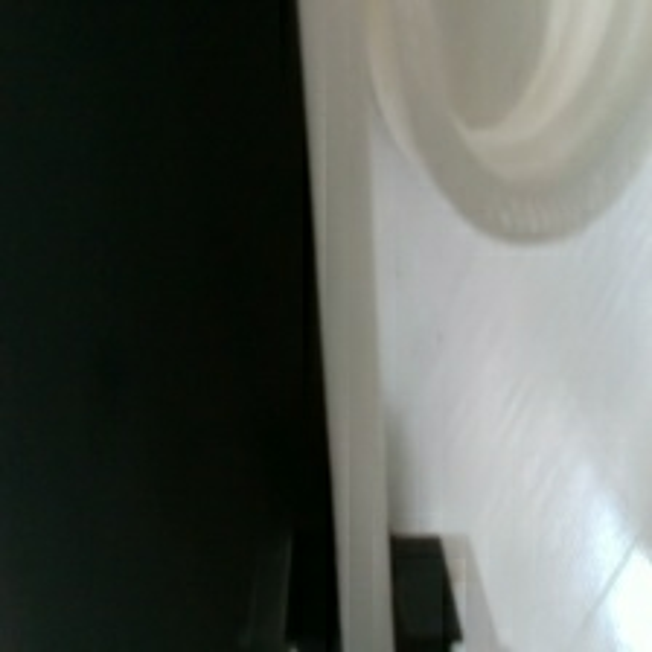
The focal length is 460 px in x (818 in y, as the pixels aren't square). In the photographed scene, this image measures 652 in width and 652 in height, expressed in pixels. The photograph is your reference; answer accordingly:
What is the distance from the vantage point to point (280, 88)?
2.57 inches

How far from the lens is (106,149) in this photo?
6.6 cm

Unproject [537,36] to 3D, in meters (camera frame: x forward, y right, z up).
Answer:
(0.075, 0.034, 0.026)

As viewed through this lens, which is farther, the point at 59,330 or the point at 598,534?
the point at 598,534

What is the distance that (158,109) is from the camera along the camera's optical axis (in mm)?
65

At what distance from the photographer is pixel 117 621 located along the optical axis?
7.8cm

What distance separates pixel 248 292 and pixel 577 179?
0.06 metres

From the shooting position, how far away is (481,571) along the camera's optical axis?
92mm

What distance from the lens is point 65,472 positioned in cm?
7.4

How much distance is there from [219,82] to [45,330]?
0.03 m

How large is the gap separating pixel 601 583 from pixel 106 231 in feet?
0.33

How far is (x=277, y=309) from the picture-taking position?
0.07 m

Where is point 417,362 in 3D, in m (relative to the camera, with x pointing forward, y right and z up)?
(0.083, 0.016, -0.004)

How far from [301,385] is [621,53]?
0.06 meters

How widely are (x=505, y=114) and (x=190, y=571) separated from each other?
0.215ft

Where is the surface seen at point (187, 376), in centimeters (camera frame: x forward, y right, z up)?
(7.2, -2.2, -0.5)

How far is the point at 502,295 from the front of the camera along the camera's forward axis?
0.08 metres

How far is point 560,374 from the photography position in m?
0.09

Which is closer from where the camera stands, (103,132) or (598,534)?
(103,132)

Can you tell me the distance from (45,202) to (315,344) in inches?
1.62
